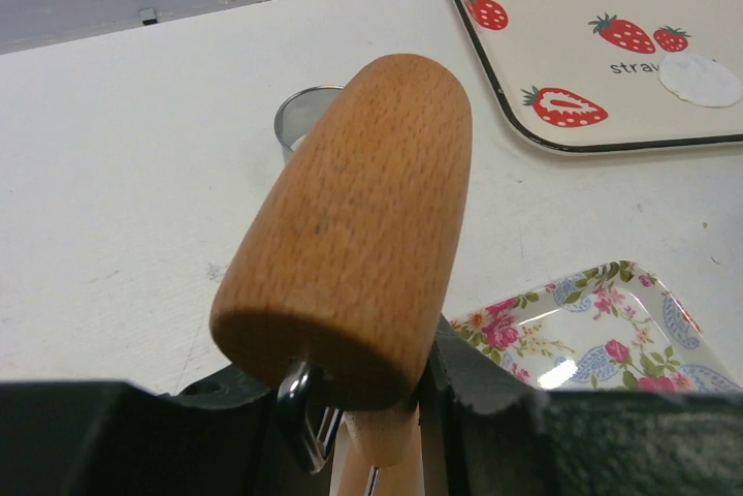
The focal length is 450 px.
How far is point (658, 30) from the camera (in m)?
0.42
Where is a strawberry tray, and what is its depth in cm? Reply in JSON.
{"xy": [572, 54], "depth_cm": 39.5}
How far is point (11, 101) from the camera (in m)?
0.33
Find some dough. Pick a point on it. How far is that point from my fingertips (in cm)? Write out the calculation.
Where the fingertips would meet: pixel (379, 304), depth ≈ 14.9 cm
Dough: pixel (697, 78), depth ≈ 38.7 cm
Ahead = object depth − fingertip depth = 38.7 − 14.9 = 23.8 cm
Right of the fingertips ≈ 27.0 cm
Down from the fingertips ≈ -17.1 cm
Distance = √(ahead² + right² + down²) = √(23.8² + 27.0² + (-17.1)²) = 39.8 cm
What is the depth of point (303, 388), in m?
0.07
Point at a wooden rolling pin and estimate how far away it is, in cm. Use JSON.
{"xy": [331, 291], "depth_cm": 6.8}
